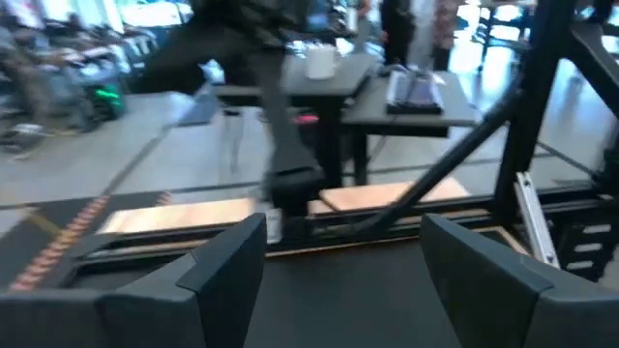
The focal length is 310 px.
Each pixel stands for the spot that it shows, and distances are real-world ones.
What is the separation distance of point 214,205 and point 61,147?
3700mm

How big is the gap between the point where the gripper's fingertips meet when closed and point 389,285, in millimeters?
392

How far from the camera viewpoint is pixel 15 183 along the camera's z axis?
2.69 meters

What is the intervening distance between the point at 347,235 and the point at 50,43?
4.89 metres

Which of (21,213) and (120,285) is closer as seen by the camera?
(120,285)

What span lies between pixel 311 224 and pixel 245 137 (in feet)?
9.41

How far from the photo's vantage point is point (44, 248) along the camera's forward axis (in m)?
1.89

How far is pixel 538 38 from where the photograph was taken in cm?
40.4

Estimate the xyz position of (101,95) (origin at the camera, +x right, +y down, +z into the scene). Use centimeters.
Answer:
(-278.1, -108.2, 408.5)

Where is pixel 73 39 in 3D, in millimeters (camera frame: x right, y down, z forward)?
(-3043, -1766, 3955)

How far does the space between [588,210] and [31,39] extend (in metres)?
5.11

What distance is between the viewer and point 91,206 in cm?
227.7

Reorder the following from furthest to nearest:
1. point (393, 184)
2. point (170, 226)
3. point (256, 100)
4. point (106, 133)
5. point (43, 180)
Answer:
1. point (106, 133)
2. point (43, 180)
3. point (256, 100)
4. point (393, 184)
5. point (170, 226)

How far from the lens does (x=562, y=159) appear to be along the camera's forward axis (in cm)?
250.4

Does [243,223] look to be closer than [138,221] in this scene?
Yes

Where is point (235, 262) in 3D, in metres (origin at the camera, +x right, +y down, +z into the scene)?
(-0.019, 0.021, 0.077)

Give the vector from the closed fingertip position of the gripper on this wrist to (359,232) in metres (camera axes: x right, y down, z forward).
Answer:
(0.070, 0.075, 0.421)

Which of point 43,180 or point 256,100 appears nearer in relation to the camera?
point 256,100

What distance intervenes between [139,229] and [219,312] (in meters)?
0.64

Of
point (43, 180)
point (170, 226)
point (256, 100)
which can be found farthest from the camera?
point (43, 180)

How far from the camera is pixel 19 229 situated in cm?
207.4

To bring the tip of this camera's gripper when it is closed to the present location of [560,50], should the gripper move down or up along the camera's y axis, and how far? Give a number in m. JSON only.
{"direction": "up", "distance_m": 0.185}

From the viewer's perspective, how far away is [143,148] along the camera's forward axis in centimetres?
319.4

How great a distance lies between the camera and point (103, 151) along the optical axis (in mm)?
3212

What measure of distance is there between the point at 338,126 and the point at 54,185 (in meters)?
2.81

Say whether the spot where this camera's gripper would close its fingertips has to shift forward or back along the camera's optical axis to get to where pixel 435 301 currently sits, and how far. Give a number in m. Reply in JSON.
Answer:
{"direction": "forward", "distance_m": 0.320}

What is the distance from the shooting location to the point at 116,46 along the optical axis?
4.32 meters
